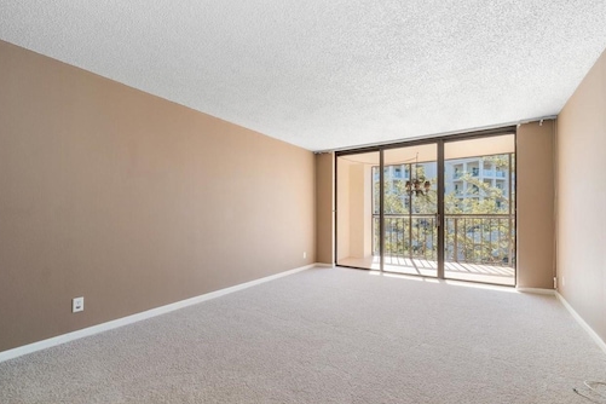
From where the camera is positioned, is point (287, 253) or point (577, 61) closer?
point (577, 61)

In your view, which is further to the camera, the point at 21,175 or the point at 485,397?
the point at 21,175

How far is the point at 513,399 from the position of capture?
5.13 feet

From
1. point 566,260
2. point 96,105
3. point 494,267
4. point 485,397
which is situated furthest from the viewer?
point 494,267

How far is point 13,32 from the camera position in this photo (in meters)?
2.12

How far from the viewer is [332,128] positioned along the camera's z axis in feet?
14.2

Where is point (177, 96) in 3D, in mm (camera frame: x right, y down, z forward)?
(-1361, -1132, 3199)

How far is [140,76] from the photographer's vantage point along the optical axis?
2766mm

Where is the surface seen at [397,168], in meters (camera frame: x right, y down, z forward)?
(2.20, -0.75, 6.77)

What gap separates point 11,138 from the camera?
220cm

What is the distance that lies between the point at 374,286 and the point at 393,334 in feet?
5.62

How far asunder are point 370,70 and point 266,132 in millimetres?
2282

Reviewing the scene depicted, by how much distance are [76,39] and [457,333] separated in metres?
3.87

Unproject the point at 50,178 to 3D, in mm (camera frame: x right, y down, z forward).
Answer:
(-2059, -182, 2368)

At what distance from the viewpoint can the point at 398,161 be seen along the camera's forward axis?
6336mm

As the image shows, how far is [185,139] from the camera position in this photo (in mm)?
3454

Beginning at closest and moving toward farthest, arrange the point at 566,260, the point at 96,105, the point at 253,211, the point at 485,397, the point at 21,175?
the point at 485,397 → the point at 21,175 → the point at 96,105 → the point at 566,260 → the point at 253,211

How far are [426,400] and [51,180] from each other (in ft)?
10.3

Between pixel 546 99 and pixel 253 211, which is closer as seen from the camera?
pixel 546 99

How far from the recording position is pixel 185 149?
11.3 ft

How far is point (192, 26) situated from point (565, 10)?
237cm

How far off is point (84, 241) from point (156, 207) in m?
0.74

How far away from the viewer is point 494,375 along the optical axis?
181cm
